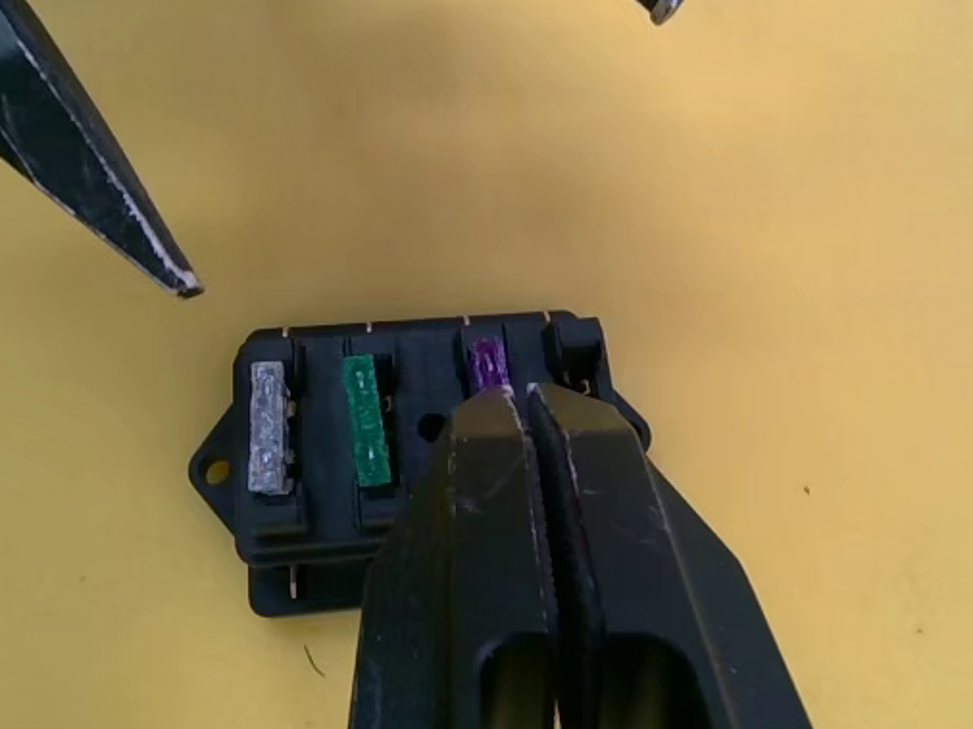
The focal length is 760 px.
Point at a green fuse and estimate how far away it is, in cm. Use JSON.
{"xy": [372, 458], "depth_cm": 12.9}
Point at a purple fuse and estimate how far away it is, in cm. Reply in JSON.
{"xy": [487, 356], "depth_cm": 13.8}
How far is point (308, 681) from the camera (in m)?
0.131
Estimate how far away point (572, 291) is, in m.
0.156
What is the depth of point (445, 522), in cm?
6.7
